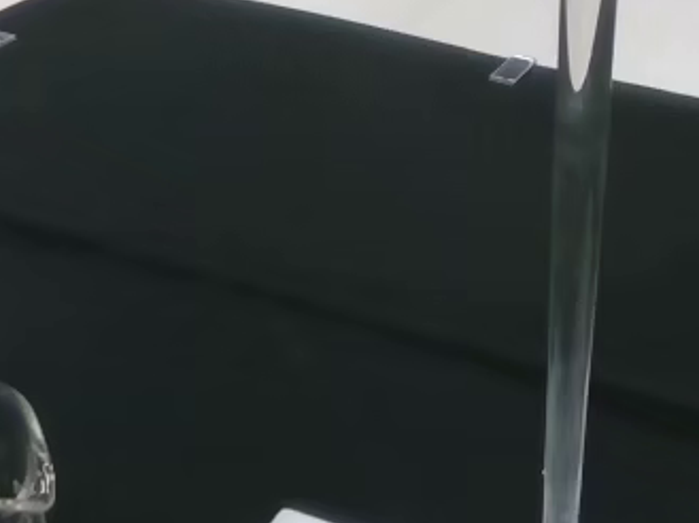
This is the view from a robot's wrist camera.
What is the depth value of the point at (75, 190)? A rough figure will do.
Roughly 71 centimeters.

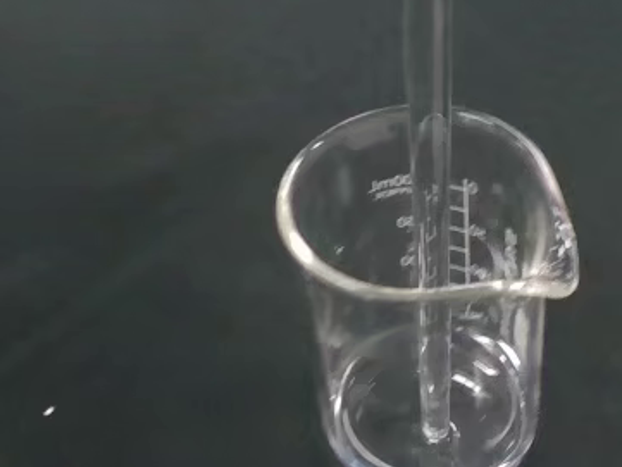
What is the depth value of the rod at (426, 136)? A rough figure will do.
Roughly 28 centimeters.

